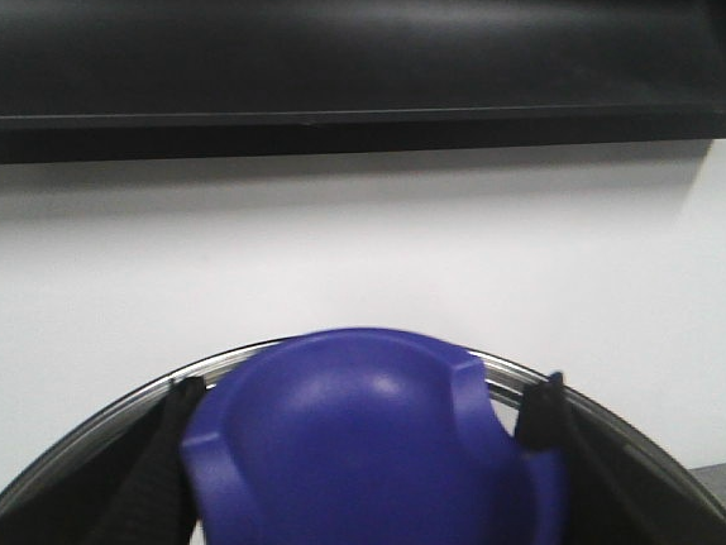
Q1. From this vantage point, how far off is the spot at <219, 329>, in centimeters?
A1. 41 cm

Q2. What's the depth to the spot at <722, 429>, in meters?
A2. 0.54 m

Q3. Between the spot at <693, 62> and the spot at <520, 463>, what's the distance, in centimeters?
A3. 38 cm

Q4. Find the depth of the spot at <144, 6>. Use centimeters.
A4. 31 cm

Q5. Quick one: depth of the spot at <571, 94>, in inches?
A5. 14 in

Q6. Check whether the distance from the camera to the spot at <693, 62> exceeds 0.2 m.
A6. yes

